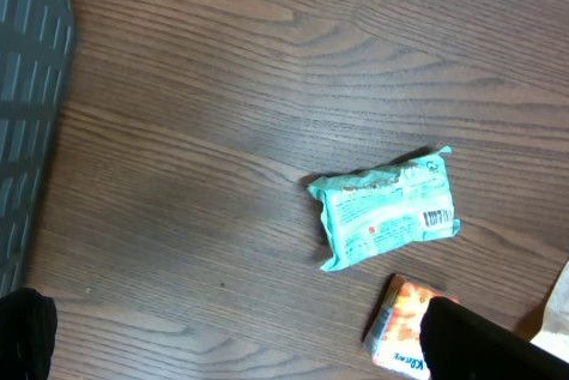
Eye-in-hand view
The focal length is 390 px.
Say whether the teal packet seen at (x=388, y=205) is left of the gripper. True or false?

False

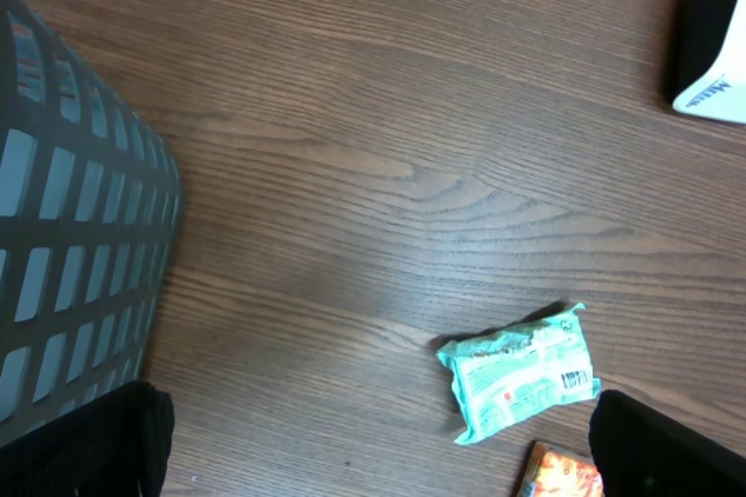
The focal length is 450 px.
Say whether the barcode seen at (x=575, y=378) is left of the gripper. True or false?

False

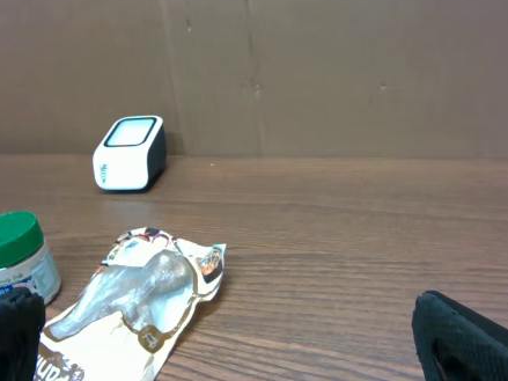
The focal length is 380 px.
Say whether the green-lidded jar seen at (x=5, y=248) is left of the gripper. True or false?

True

